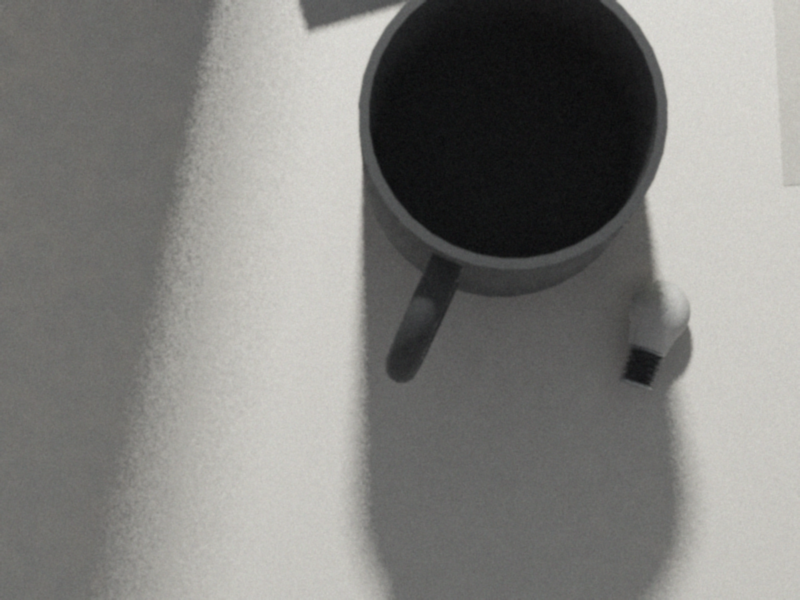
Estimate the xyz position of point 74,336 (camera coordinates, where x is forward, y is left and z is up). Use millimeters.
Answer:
(997, 103, -12)

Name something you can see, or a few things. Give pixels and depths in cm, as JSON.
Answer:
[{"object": "bulb", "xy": [653, 330], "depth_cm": 98.0}]

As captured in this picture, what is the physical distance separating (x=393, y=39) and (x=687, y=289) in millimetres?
150

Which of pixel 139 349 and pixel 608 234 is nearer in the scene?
pixel 608 234

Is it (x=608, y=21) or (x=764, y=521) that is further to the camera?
(x=764, y=521)

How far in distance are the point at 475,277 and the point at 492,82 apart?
3.58 inches

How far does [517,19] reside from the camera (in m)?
0.978

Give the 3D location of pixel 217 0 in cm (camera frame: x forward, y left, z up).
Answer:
(100.4, 5.8, 9.5)

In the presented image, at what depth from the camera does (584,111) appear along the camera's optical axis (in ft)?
3.273

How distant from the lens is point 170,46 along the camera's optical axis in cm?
100.3

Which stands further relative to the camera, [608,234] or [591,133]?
[591,133]

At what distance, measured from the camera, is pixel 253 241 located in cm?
99.9

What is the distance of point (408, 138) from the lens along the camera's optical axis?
0.997 meters

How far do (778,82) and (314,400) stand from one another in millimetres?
179

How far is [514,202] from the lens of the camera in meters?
0.995

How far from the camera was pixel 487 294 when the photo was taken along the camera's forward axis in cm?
98.9

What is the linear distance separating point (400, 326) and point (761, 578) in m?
0.161

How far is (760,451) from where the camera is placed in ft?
3.261
